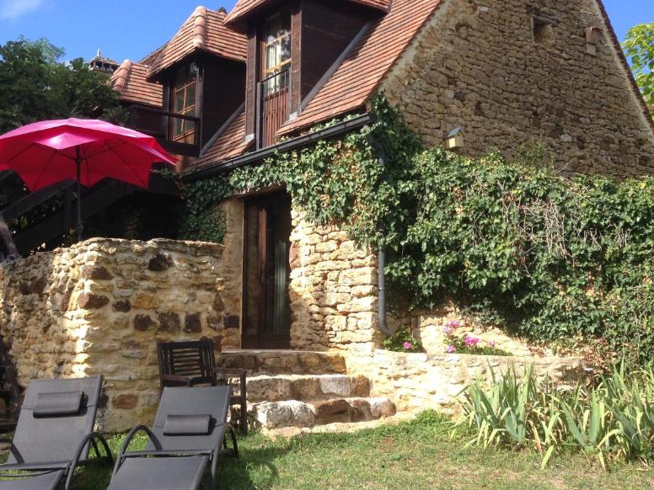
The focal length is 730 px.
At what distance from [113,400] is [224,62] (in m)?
7.88

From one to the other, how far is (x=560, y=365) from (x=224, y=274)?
537 centimetres

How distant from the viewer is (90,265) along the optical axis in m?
6.62

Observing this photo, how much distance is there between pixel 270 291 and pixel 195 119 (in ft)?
11.7

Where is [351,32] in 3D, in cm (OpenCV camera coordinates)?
(37, -329, 1128)

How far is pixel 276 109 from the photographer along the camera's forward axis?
11.1m

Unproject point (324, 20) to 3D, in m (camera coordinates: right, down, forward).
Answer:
(-0.04, -3.38, 10.94)

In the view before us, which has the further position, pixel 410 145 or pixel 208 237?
pixel 208 237

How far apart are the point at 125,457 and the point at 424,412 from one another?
141 inches

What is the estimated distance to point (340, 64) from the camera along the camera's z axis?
10.9 meters

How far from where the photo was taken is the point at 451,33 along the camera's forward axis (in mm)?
10470

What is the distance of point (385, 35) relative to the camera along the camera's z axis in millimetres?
10642

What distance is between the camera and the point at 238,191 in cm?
1124

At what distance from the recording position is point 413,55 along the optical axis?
997 cm

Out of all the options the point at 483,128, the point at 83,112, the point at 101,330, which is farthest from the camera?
the point at 83,112

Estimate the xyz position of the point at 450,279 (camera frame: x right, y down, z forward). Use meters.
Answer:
(1.48, 0.42, 8.87)

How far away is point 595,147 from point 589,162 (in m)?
0.35

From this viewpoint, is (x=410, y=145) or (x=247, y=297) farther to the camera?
(x=247, y=297)

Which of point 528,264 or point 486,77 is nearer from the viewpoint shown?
point 528,264

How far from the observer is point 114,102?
525 inches

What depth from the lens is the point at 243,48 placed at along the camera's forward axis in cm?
1320

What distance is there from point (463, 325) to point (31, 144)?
217 inches

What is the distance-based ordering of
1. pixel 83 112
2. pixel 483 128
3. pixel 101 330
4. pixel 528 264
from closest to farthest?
1. pixel 101 330
2. pixel 528 264
3. pixel 483 128
4. pixel 83 112
